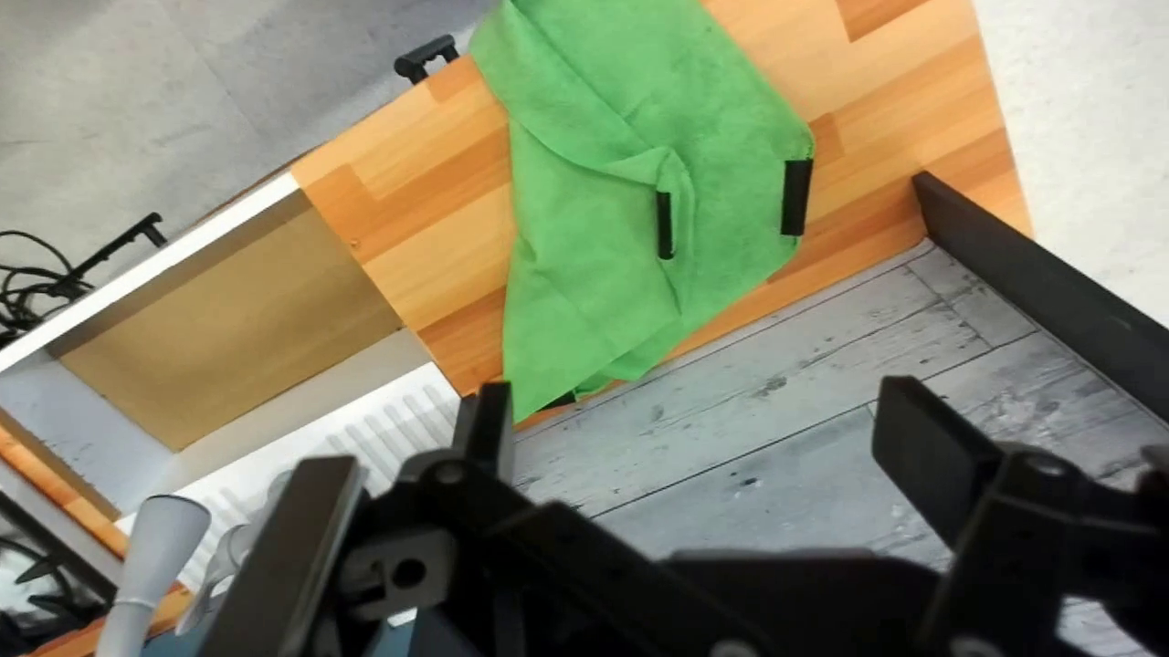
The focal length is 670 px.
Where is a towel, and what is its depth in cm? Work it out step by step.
Location: (585, 264)
Opposite edges: (514, 210), (810, 179)
Size in the image = √((810 - 514)² + (210 - 179)²) = 298 px
Physical size ≈ 19.0 cm
Depth = focal length × physical size / size in the image = 670 × 19.0 / 298 = 42.7 cm
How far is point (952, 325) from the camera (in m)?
0.384
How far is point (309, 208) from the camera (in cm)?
53.1
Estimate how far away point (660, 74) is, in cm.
39.8
